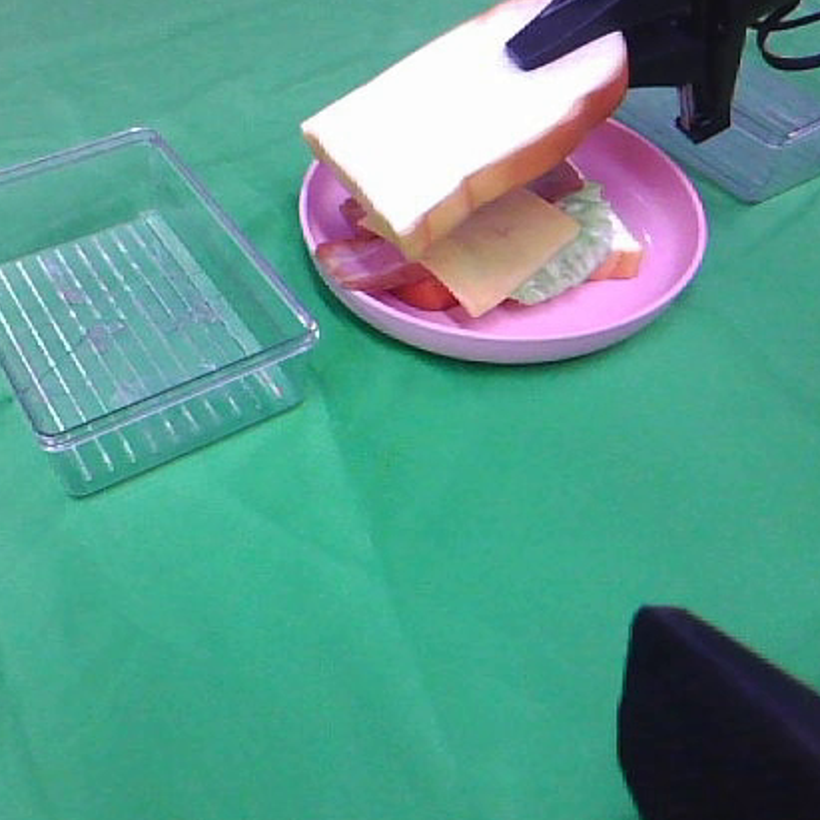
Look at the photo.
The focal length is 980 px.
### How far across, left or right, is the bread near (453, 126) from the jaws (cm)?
8.2 to the right

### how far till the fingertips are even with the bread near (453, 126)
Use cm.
35.8

